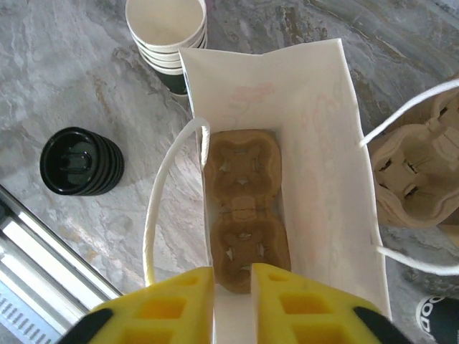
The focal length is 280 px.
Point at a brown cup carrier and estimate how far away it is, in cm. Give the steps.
Location: (242, 173)
Opposite edges: (239, 130), (251, 263)
Span in the image = √((251 - 239)² + (263 - 130)²) = 134 px
True span ≈ 19.1 cm
Depth = focal length · true span / span in the image = 280 · 19.1 / 134 = 39.9 cm
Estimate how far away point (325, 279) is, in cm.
26.8
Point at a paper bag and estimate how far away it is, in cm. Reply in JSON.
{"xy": [294, 92], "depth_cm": 25.5}
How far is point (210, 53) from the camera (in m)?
0.178
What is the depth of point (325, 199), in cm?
25.0
